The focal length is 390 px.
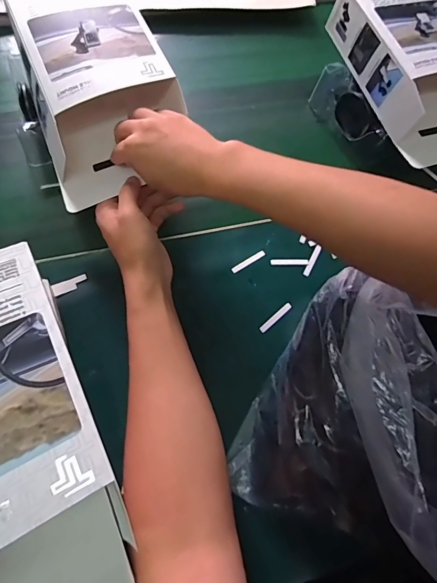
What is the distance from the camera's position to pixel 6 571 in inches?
11.78

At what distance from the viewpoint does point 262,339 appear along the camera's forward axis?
44.1 cm

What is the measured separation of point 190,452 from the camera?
13.79 inches

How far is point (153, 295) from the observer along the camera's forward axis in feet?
1.245

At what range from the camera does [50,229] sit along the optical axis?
0.456m

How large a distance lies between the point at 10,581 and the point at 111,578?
0.067m

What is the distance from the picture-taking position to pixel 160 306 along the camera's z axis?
1.248 feet

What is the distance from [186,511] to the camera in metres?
0.327

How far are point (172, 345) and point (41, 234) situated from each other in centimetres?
21.3

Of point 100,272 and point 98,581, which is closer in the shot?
point 98,581

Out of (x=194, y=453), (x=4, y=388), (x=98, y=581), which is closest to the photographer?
(x=4, y=388)

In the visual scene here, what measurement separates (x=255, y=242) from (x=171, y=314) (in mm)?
150

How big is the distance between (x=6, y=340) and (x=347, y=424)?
0.274 meters

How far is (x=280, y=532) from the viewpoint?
391mm

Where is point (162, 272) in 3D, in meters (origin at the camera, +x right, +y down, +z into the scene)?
(-0.057, -0.023, 0.394)

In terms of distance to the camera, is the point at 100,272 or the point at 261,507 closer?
the point at 261,507

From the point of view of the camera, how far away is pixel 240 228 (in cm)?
48.3

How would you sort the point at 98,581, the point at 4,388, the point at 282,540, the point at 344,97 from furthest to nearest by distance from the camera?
the point at 344,97
the point at 282,540
the point at 98,581
the point at 4,388

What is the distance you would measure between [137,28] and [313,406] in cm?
42.1

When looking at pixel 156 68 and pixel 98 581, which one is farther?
pixel 156 68

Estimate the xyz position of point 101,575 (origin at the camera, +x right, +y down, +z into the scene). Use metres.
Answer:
(-0.081, 0.189, 0.308)

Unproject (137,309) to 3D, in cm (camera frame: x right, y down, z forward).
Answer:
(-7.7, 1.4, 37.6)

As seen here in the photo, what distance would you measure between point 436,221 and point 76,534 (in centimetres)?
33.0
